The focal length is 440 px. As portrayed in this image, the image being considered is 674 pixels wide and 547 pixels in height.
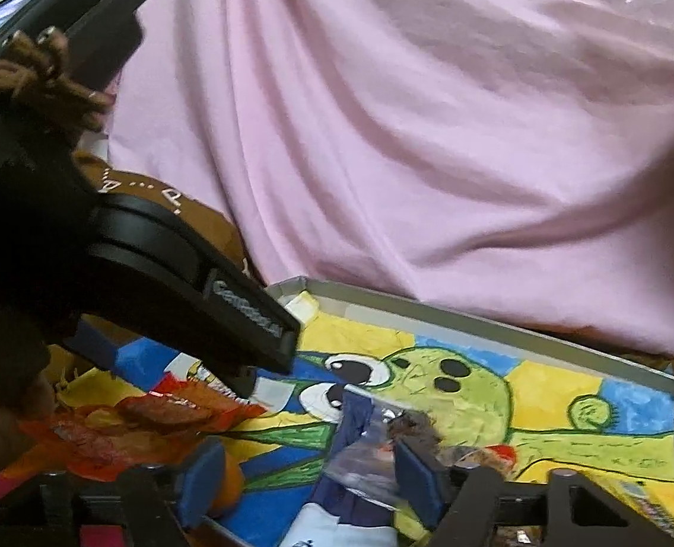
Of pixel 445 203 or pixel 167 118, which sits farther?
pixel 167 118

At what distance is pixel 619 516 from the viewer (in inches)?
2.36

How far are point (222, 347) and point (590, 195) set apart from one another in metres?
0.385

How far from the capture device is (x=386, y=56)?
0.444 meters

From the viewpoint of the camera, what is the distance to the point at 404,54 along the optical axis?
0.443m

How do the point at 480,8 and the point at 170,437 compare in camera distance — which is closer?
the point at 170,437

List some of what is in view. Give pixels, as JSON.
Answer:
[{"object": "small orange mandarin", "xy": [226, 486]}, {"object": "blue-and-clear wrapped dark snack", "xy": [380, 447]}]

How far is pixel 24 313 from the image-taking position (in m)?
0.101

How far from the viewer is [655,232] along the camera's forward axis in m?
0.379

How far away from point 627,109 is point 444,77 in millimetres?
210

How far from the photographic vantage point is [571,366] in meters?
0.298

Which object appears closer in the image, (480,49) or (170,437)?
(170,437)

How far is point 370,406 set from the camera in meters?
0.247

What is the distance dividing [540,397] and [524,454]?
65 mm

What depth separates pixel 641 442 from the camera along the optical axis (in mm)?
228

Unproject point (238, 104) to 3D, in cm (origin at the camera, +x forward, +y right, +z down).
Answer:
(46.0, -10.5, -19.1)

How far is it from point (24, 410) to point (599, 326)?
0.414 m

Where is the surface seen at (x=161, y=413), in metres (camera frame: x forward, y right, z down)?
(0.205, -0.090, 0.070)
